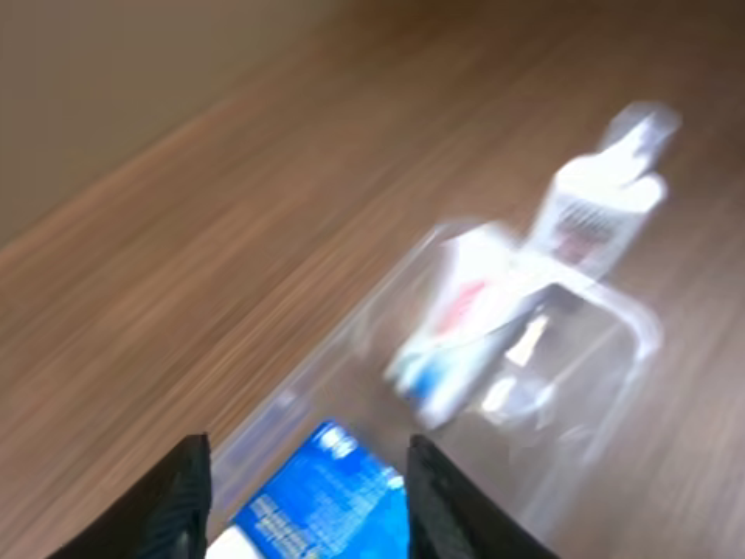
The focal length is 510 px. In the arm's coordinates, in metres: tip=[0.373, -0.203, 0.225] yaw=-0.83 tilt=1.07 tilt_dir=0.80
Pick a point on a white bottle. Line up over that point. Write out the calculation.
White bottle: at (606, 191)
Spot straight below the gripper: below the image
Offset right in the image ≈ 0.169 m
Offset up in the image ≈ 0.199 m
Image right, in the arm's axes = (cos(yaw), sin(yaw)) = (cos(-0.83), sin(-0.83)) = (0.675, -0.738)
Image up, in the arm's axes = (-sin(yaw), cos(yaw)) = (0.738, 0.675)
Move = offset right * image right + offset up * image up = 0.169 * (0.675, -0.738) + 0.199 * (0.738, 0.675) = (0.261, 0.010) m
New position = tip + move = (0.373, -0.203) + (0.261, 0.010) = (0.634, -0.193) m
Distance to move = sqrt(0.261^2 + 0.010^2) = 0.261 m
Lined up before moving (within 0.02 m)? 0.261 >= 0.02, so no
